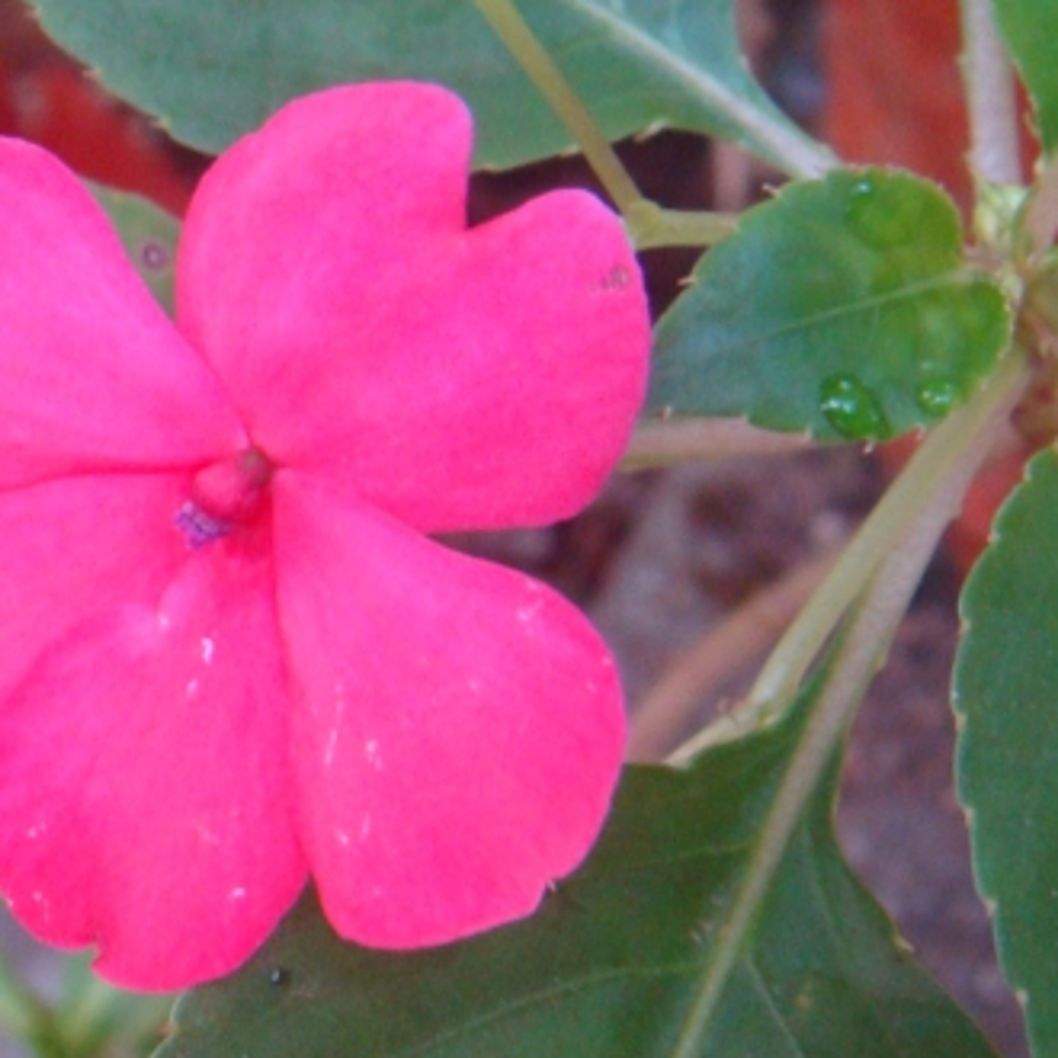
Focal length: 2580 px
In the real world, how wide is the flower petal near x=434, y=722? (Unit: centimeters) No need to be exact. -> Best guess: 2 cm.
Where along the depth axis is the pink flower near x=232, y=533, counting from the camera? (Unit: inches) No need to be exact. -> 5 in or so.
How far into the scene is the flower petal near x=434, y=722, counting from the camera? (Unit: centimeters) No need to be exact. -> The camera is 11 cm from the flower petal near x=434, y=722.
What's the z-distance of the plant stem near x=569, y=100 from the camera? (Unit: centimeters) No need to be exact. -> 13 cm from the camera.
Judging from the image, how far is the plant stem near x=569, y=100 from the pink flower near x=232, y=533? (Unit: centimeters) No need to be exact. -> My estimate is 3 cm.
